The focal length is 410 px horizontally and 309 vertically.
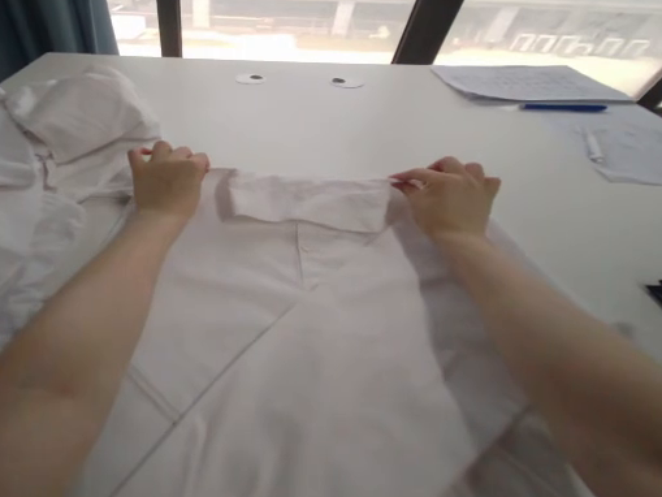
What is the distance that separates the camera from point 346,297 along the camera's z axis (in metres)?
0.41

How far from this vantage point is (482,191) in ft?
1.55

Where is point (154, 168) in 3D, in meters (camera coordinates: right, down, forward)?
(-0.176, -0.105, 0.378)

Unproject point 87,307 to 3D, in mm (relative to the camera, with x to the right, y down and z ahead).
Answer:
(-146, 51, 233)

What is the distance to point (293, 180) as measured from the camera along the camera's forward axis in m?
0.47

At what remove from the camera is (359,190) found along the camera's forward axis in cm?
49.0

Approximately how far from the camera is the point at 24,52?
0.88 meters

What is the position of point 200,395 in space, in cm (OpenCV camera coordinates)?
(-9.8, 14.3, 32.0)

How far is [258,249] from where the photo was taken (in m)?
0.43

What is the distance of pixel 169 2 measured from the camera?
99.5 cm

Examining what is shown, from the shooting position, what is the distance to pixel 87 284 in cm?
24.5

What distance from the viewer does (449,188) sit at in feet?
1.50
